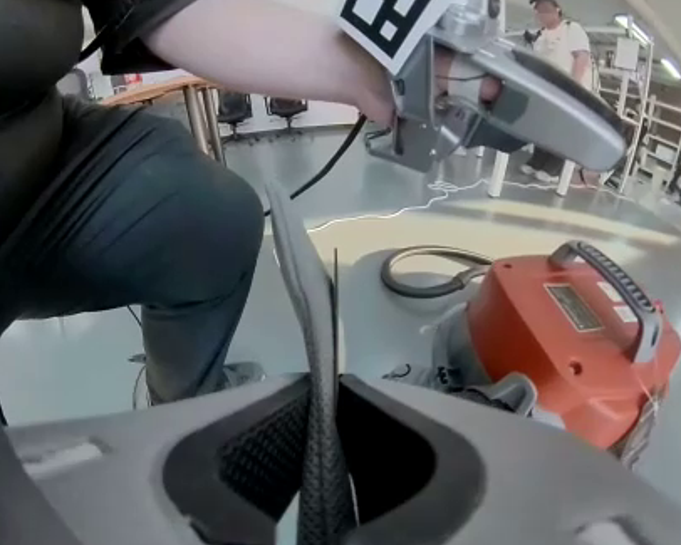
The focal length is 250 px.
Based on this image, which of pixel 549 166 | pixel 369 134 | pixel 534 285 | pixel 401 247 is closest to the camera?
pixel 534 285

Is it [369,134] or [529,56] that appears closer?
[529,56]

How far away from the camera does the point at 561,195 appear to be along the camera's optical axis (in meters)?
1.429

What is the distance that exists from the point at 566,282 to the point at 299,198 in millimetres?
1367

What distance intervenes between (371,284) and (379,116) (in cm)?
65.6

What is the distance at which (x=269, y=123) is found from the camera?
3.162 meters

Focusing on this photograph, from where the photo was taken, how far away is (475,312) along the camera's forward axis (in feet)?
0.752

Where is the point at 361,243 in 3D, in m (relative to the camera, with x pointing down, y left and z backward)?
(-0.114, -0.085, -1.005)

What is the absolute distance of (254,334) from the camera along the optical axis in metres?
0.686

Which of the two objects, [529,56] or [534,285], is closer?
[529,56]

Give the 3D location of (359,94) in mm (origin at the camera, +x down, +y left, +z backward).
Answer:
(-144, -17, -175)

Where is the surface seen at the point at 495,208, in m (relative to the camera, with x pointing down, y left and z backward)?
(-0.336, -0.856, -1.234)

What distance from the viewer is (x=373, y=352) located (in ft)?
2.026

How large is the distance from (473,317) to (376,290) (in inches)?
22.17

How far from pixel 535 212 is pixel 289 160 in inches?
78.60

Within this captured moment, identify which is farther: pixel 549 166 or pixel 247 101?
pixel 247 101

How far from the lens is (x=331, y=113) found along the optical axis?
3354 millimetres

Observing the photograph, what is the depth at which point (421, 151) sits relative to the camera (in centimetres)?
19.4

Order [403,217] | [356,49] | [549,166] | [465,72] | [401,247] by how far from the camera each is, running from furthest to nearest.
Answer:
[549,166], [403,217], [401,247], [356,49], [465,72]

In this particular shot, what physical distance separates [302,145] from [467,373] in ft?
9.895

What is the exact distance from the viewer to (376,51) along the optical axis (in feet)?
0.405

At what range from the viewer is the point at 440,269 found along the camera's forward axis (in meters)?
0.855

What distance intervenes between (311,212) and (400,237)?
0.488m
